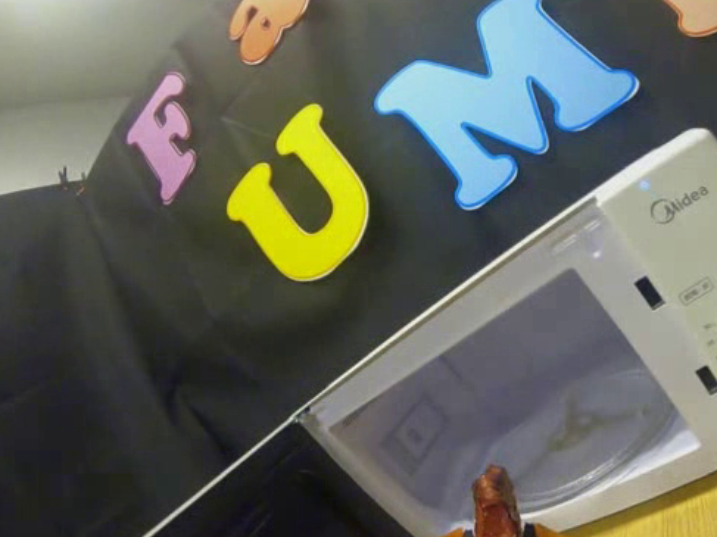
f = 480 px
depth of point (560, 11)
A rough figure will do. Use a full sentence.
Point (560, 11) sits 60 cm from the camera.
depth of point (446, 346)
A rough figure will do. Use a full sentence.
Point (446, 346) sits 30 cm from the camera.
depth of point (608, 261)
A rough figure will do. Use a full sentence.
Point (608, 261) sits 23 cm from the camera.
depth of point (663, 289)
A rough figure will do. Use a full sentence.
Point (663, 289) sits 21 cm from the camera.
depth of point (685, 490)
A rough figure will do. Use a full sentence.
Point (685, 490) sits 25 cm from the camera.
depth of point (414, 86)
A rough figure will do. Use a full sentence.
Point (414, 86) sits 73 cm from the camera.
